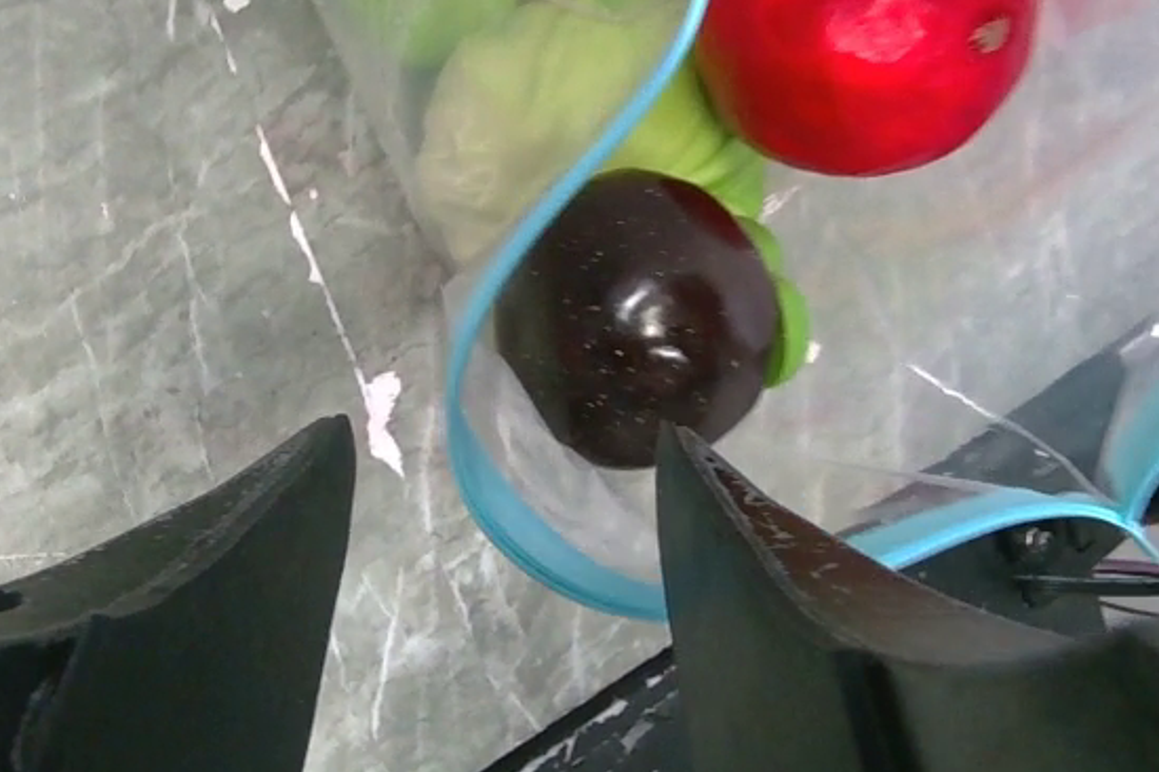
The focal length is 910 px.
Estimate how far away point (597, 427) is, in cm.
18.1
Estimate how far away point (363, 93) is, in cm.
28.5
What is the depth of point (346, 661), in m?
0.280
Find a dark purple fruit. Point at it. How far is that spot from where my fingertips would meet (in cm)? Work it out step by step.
Where the fingertips would meet: pixel (504, 442), depth ~ 14.9 cm
Dark purple fruit: pixel (639, 302), depth ~ 17.5 cm
Ahead = object depth - fingertip depth = 17.5 - 14.9 = 2.6 cm
Right of the fingertips ~ 2.5 cm
Down from the fingertips ~ -2.4 cm
Total distance = sqrt(ahead**2 + right**2 + down**2) = sqrt(2.6**2 + 2.5**2 + (-2.4)**2) = 4.3 cm
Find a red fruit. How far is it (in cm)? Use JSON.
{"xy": [869, 28], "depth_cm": 18.0}
